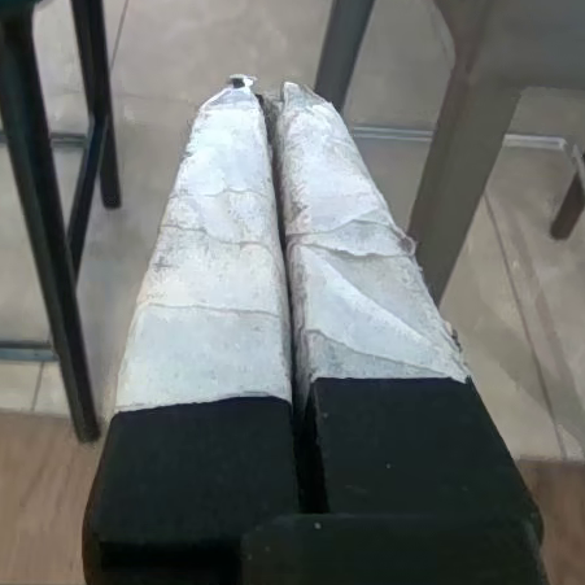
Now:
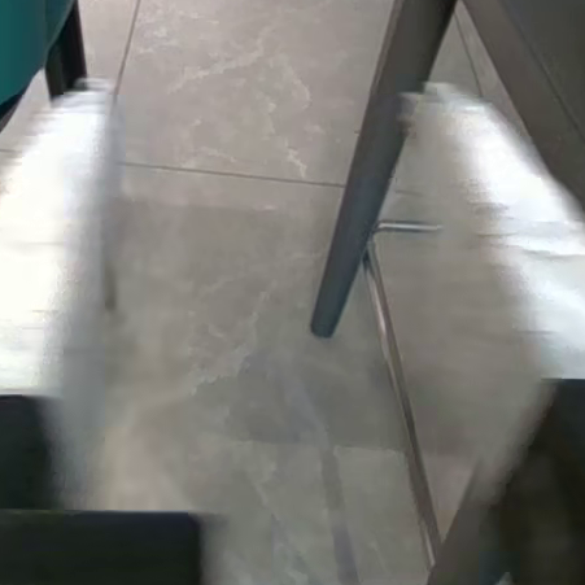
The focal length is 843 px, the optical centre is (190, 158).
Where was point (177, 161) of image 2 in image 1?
[171, 95]
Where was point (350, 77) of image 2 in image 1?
[324, 27]
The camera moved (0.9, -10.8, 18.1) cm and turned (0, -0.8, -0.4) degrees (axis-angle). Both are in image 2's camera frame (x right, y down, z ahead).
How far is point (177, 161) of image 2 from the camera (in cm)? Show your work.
Match in image 1: (171, 95)
Lens distortion: small
Without the rotation = (171, 95) rotated by (0, 0.8, 0.4) degrees = (183, 95)
Parallax in y = 95 - 161 = -66 px
Pixels from centre = 95 - 158 = -63 px
Depth = (focal length · move down - pixels from centre · move ahead) / parallax = (843 · (-10.8) - (-63) · 18.1) / (-66) = (-9104.4 - (-1140.3)) / (-66) = -7964.1 / (-66) = 120.7 cm
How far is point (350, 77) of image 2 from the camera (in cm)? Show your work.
Match in image 1: (324, 27)
Lens distortion: small
Without the rotation = (324, 27) rotated by (0, 0.8, 0.4) degrees = (337, 28)
Parallax in y = 28 - 77 = -49 px
Pixels from centre = 28 - 158 = -130 px
Depth = (focal length · move down - pixels from centre · move ahead) / parallax = (843 · (-10.8) - (-130) · 18.1) / (-49) = (-9104.4 - (-2353)) / (-49) = -6751.4 / (-49) = 137.8 cm
